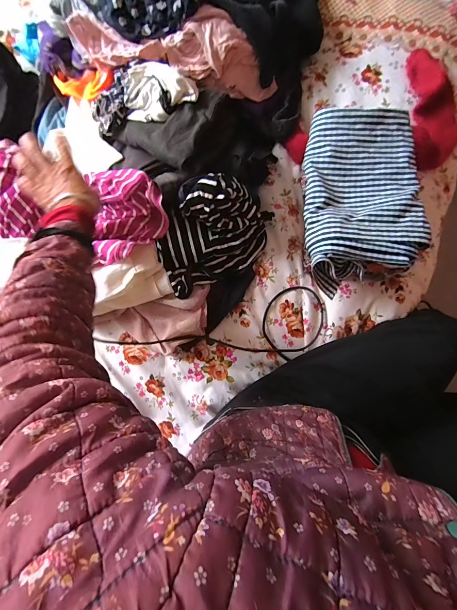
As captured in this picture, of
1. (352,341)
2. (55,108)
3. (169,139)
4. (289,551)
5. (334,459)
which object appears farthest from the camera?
(55,108)

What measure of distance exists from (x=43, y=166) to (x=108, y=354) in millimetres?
318

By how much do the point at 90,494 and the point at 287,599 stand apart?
102mm

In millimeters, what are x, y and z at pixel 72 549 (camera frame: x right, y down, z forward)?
(-67, 105, 129)

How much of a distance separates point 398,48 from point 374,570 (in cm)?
79.1

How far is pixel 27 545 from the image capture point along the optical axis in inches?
5.26

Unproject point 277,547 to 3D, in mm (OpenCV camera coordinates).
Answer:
(22, 109, 134)

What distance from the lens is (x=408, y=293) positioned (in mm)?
555

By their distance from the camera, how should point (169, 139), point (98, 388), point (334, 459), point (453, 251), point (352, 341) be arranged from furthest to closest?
point (453, 251) > point (352, 341) > point (169, 139) > point (334, 459) > point (98, 388)

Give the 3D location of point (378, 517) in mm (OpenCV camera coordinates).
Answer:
(107, 151, 212)

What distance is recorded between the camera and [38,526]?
14.0cm

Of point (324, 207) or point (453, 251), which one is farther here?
point (453, 251)

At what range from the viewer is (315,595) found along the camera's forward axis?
0.400 ft

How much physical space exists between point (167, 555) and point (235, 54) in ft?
2.137

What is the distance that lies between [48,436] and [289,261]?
471 millimetres

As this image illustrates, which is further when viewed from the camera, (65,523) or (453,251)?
(453,251)

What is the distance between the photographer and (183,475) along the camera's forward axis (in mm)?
171

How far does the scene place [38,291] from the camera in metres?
0.294

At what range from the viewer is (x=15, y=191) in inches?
18.85

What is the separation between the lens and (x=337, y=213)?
48.3 cm

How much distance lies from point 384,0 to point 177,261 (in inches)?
25.61

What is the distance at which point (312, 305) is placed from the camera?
0.559 meters

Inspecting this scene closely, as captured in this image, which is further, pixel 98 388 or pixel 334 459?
pixel 334 459
